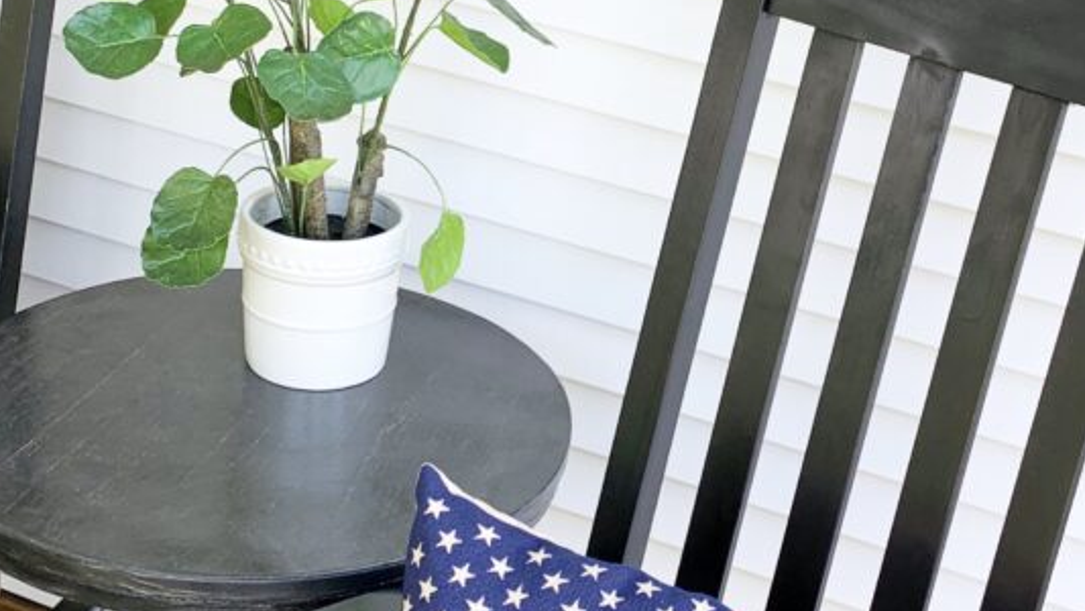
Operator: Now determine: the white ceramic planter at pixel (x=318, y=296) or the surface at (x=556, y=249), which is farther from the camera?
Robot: surface at (x=556, y=249)
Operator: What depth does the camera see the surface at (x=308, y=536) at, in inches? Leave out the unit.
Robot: 79.2
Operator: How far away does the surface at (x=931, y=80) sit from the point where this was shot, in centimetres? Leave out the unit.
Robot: 194.9
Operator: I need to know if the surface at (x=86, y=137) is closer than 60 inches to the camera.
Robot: No
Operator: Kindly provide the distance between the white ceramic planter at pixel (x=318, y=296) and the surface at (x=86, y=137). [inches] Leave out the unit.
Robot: 26.7
